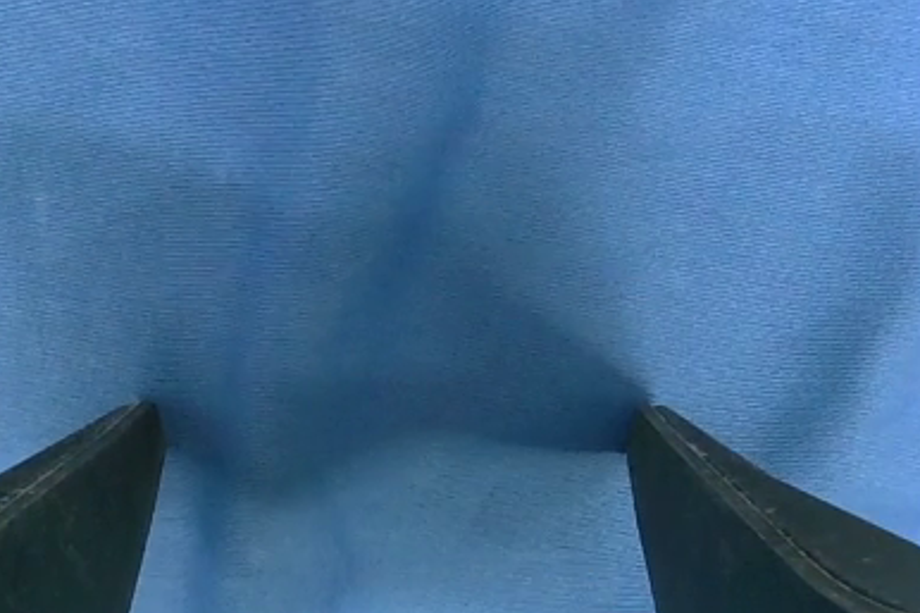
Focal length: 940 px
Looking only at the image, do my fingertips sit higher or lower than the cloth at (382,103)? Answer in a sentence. In the image, the fingertips appear lower than the cloth at (382,103).
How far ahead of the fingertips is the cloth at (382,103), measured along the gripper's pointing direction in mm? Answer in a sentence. Projected onto the approach axis, the distance from the fingertips to the cloth at (382,103) comes to 22 millimeters.
